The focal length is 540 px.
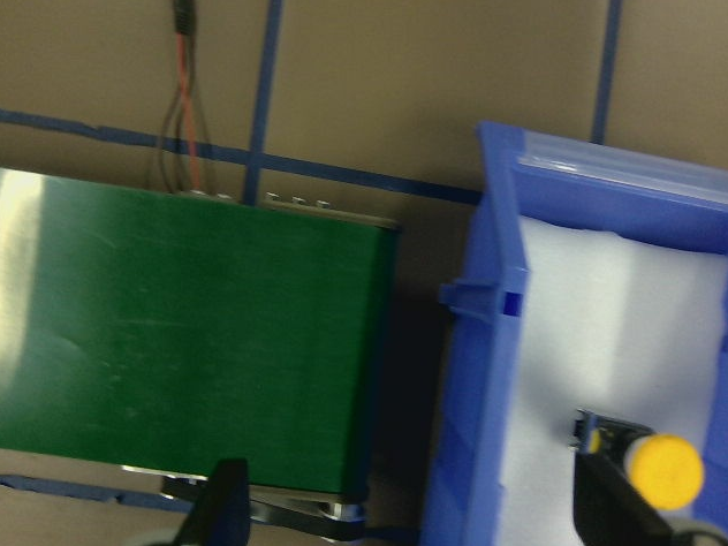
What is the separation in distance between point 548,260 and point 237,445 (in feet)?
0.72

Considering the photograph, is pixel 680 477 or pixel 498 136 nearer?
pixel 680 477

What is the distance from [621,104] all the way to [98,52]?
0.36 m

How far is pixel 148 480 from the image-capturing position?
36.5 centimetres

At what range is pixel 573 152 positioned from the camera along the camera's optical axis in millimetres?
320

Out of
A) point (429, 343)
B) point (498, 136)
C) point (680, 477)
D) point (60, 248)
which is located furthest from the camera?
point (429, 343)

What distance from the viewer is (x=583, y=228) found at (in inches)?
13.85

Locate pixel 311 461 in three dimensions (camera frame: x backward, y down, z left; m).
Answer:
(-0.296, 0.104, 0.029)

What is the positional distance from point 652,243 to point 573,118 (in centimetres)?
10.3

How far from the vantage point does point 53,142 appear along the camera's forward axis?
1.180ft

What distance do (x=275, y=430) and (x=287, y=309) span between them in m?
0.07

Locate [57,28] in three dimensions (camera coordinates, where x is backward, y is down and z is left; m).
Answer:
(-0.359, -0.164, 0.206)

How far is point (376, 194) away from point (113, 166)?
0.18 m

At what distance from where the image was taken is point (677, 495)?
27.1cm

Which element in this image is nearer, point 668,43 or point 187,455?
point 187,455

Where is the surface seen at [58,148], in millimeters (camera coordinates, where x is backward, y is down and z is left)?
(-360, -84, 205)

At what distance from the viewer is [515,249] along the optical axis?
0.24 metres

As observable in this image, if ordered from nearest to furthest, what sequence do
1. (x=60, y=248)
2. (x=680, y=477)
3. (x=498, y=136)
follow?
(x=680, y=477)
(x=60, y=248)
(x=498, y=136)

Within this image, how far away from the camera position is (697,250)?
0.36 m

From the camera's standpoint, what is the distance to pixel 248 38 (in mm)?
366

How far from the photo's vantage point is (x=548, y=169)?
31.0 cm

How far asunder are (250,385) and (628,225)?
0.26m

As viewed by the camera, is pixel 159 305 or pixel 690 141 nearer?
pixel 159 305
